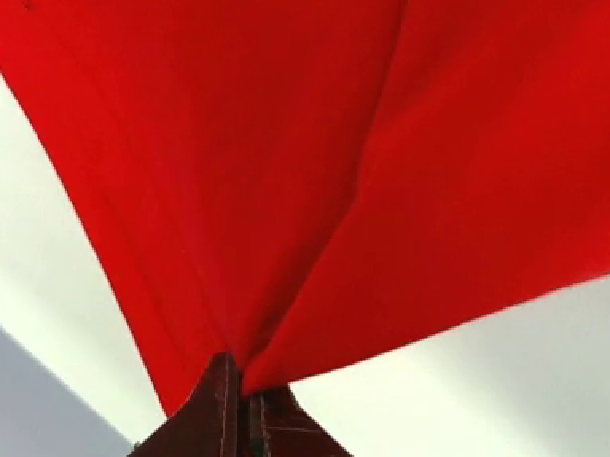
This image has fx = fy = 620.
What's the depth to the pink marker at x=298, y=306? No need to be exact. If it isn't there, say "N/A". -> N/A
How far away does the spot at x=464, y=11 sit from the point where this was shot? No need to be exact. -> about 161 millimetres
Give a pixel on the cloth, and its distance along the optical axis in mm. If it isn't there, say "N/A". -> x=363, y=145, 171 millimetres
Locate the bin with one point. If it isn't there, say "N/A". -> N/A
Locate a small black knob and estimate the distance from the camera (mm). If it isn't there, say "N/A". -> N/A
